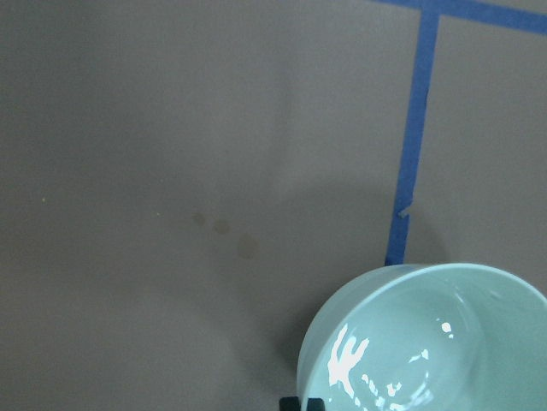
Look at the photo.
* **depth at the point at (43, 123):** 19cm
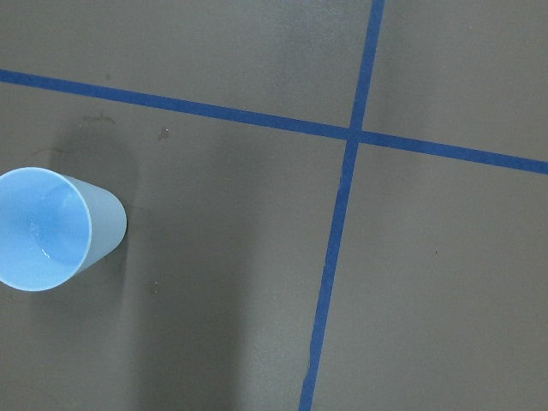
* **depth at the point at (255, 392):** 33cm
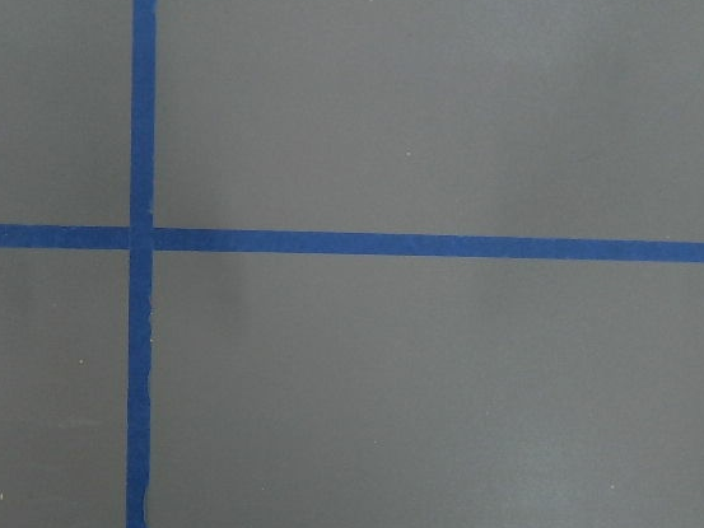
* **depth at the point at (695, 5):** 30cm
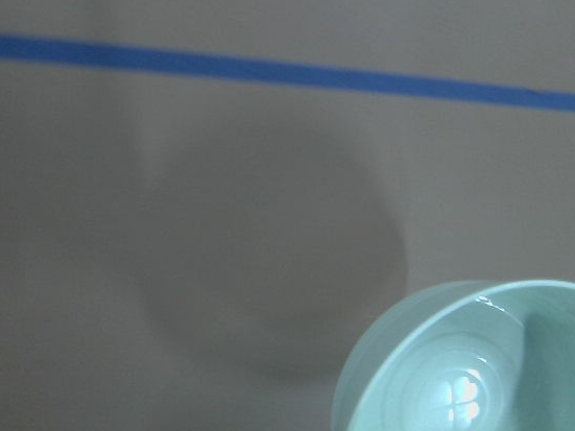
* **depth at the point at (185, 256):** 21cm
